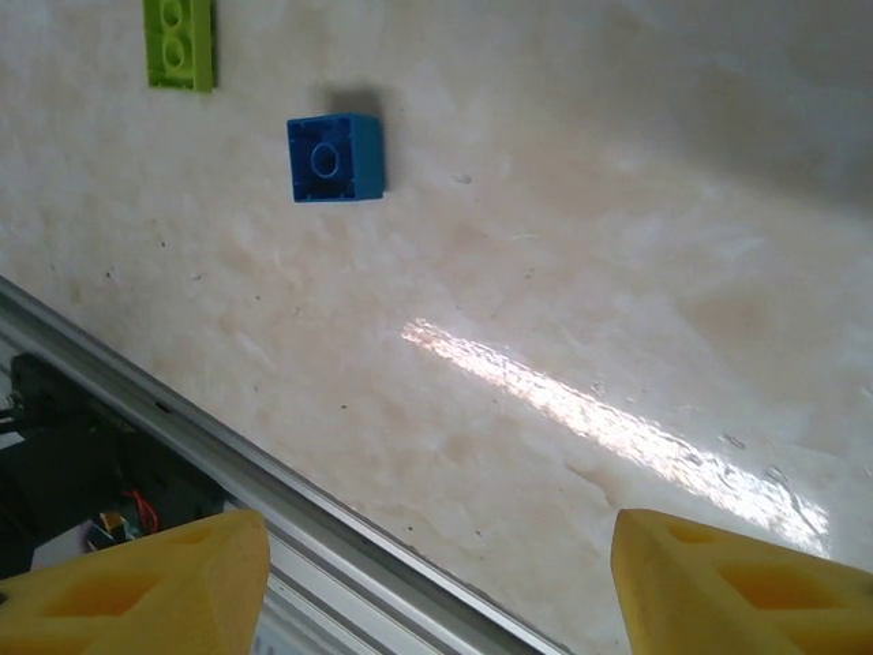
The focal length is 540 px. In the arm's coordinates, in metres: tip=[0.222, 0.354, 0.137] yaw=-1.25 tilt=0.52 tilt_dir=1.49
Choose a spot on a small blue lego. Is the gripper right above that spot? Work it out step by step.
Small blue lego: at (334, 157)
Where the gripper would land: (593, 350)
Offset right in the picture ~ -0.101 m
Offset up in the picture ~ 0.070 m
Picture right, in the arm's axes = (cos(yaw), sin(yaw)) = (cos(-1.25), sin(-1.25)) = (0.315, -0.949)
Picture up, in the arm's axes = (-sin(yaw), cos(yaw)) = (0.949, 0.315)
Move = offset right * picture right + offset up * picture up = -0.101 * (0.315, -0.949) + 0.070 * (0.949, 0.315) = (0.035, 0.118) m
Goal = tip + move = (0.222, 0.354) + (0.035, 0.118) = (0.257, 0.472) m
Length of the move = sqrt(0.035**2 + 0.118**2) = 0.123 m
Lined up (within 0.02 m)? 0.123 >= 0.02, so no
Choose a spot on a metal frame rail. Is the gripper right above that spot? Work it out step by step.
Metal frame rail: at (205, 425)
Where the gripper would land: (593, 350)
Offset right in the picture ~ -0.220 m
Offset up in the picture ~ -0.075 m
Picture right, in the arm's axes = (cos(yaw), sin(yaw)) = (cos(-1.25), sin(-1.25)) = (0.315, -0.949)
Picture up, in the arm's axes = (-sin(yaw), cos(yaw)) = (0.949, 0.315)
Move = offset right * picture right + offset up * picture up = -0.220 * (0.315, -0.949) + (-0.075) * (0.949, 0.315) = (-0.140, 0.185) m
Goal = tip + move = (0.222, 0.354) + (-0.140, 0.185) = (0.082, 0.539) m
Length of the move = sqrt((-0.140)**2 + 0.185**2) = 0.232 m
Lined up (within 0.02 m)? 0.232 >= 0.02, so no
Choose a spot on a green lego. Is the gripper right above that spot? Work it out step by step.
Green lego: at (182, 41)
Where the gripper would land: (593, 350)
Offset right in the picture ~ -0.184 m
Offset up in the picture ~ 0.123 m
Picture right, in the arm's axes = (cos(yaw), sin(yaw)) = (cos(-1.25), sin(-1.25)) = (0.315, -0.949)
Picture up, in the arm's axes = (-sin(yaw), cos(yaw)) = (0.949, 0.315)
Move = offset right * picture right + offset up * picture up = -0.184 * (0.315, -0.949) + 0.123 * (0.949, 0.315) = (0.059, 0.213) m
Goal = tip + move = (0.222, 0.354) + (0.059, 0.213) = (0.281, 0.567) m
Length of the move = sqrt(0.059**2 + 0.213**2) = 0.221 m
Lined up (within 0.02 m)? 0.221 >= 0.02, so no
